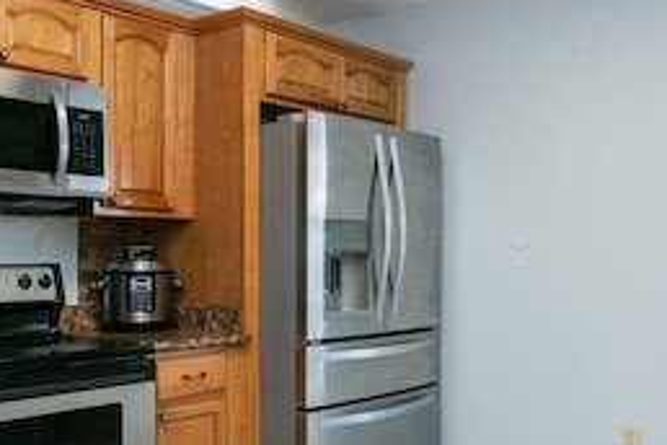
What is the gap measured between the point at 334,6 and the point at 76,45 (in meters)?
1.40

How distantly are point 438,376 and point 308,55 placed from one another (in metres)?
1.48

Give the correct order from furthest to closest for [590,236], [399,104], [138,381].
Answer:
[399,104] > [590,236] > [138,381]

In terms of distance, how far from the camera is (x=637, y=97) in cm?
311

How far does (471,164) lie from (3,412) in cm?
215

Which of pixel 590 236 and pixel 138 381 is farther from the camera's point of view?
pixel 590 236

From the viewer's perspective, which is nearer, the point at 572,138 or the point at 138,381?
the point at 138,381

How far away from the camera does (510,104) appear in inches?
137

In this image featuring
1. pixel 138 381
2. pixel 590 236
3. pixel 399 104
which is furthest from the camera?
pixel 399 104

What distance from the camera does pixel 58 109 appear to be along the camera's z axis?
2749mm

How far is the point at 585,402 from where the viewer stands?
10.5ft

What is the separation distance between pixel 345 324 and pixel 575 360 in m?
0.98

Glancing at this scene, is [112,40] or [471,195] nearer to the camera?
[112,40]

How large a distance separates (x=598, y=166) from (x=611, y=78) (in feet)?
1.16

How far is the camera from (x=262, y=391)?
3.11 meters

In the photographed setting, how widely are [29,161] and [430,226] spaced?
1.59 metres

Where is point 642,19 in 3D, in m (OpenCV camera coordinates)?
(1.22, -0.80, 3.11)

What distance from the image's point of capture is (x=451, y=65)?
12.1ft

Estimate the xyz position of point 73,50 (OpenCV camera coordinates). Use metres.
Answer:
(-0.89, -0.59, 2.90)

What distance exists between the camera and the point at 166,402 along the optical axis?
2794 millimetres

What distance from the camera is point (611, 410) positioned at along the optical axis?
3131mm

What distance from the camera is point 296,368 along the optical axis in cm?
300

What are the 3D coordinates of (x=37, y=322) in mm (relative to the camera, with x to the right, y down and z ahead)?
(-1034, 354, 2961)
